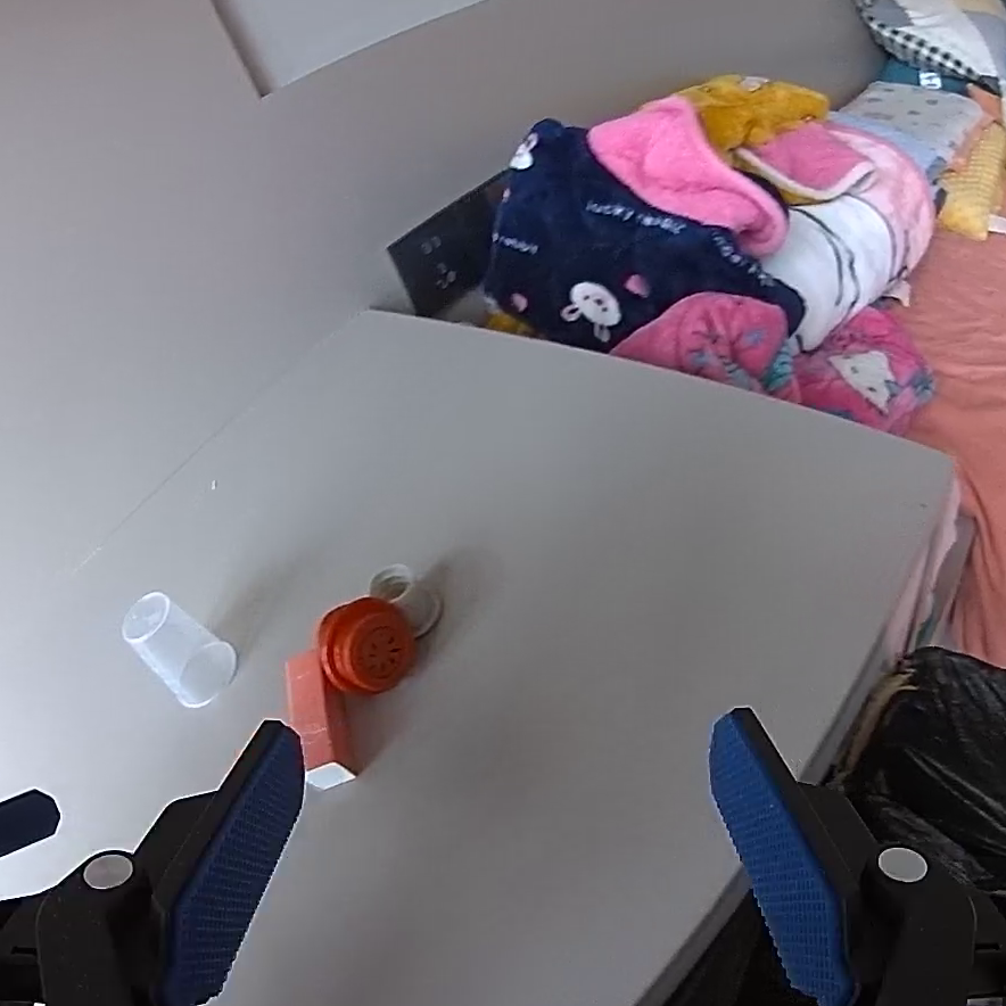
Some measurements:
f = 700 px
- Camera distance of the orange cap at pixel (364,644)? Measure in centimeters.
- Maybe 29 centimeters.
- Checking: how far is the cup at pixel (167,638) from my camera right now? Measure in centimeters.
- The camera is 32 centimeters from the cup at pixel (167,638).
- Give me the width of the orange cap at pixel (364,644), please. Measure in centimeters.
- My estimate is 4 centimeters.
